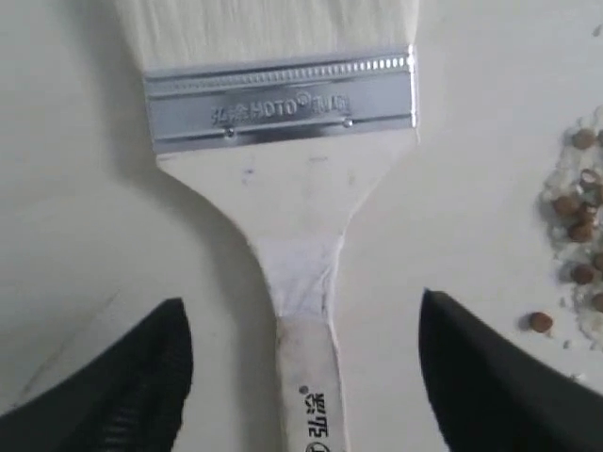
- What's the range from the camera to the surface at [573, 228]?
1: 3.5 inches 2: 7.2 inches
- 2: 7.2 inches
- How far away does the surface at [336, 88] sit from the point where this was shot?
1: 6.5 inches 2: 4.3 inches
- 1: 6.5 inches
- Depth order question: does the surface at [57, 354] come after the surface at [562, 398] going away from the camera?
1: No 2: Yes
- 2: Yes
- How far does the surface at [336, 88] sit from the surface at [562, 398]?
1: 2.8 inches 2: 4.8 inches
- 2: 4.8 inches
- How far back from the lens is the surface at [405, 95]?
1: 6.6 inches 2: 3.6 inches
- 1: 6.6 inches
